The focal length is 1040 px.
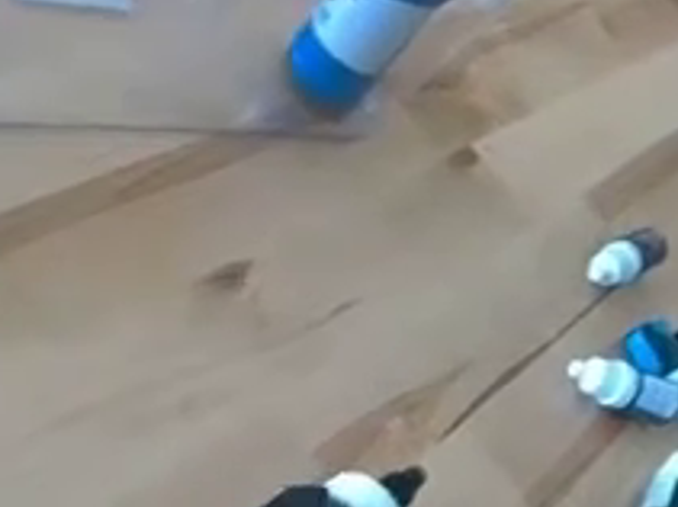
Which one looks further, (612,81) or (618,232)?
(612,81)

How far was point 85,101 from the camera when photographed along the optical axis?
0.37 metres

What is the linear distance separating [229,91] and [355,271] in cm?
8.5

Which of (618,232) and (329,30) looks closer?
(329,30)

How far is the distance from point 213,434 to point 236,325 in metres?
0.04

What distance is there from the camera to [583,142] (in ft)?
1.77

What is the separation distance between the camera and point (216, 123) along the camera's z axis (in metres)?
0.40

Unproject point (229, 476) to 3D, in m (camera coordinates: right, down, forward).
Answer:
(-0.033, 0.068, 0.313)

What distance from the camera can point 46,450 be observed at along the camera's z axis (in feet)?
0.94

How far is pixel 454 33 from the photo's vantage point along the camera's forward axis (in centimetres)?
53.0

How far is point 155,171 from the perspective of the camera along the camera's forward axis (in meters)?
0.37

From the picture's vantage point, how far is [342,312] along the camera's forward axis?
0.38 metres

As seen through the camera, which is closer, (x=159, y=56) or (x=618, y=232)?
(x=159, y=56)

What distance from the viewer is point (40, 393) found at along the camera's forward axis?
29.5 cm

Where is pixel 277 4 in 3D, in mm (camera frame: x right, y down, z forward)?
(-25, -105, 460)

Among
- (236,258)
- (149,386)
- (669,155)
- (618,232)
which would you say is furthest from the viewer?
(669,155)

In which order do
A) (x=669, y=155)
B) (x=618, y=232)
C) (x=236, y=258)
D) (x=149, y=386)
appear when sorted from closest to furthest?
(x=149, y=386)
(x=236, y=258)
(x=618, y=232)
(x=669, y=155)

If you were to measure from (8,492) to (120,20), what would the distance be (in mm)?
194

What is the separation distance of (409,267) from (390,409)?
6.9cm

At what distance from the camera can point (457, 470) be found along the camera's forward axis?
36.6cm

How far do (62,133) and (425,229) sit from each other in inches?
5.93

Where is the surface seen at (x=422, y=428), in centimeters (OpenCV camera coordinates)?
(3.0, 6.3, 36.8)

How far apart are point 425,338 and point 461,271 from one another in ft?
0.15
